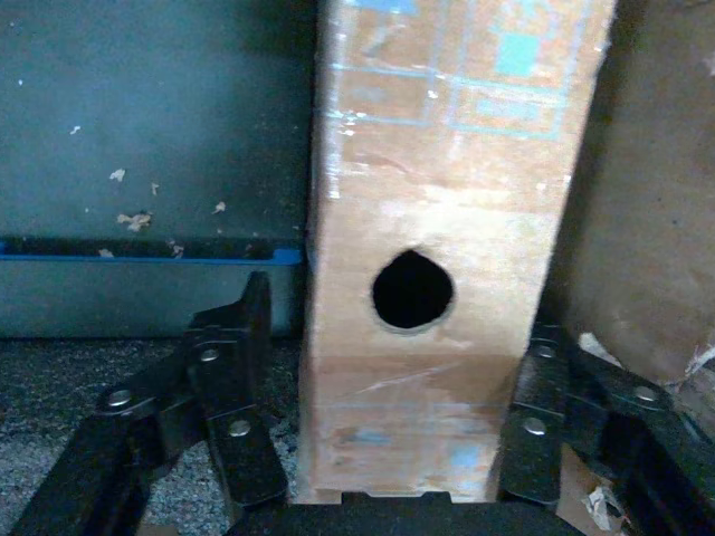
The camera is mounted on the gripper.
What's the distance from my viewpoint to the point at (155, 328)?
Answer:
0.258 m
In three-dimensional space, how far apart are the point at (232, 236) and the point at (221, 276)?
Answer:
0.023 m
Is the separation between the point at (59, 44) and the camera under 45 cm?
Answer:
yes
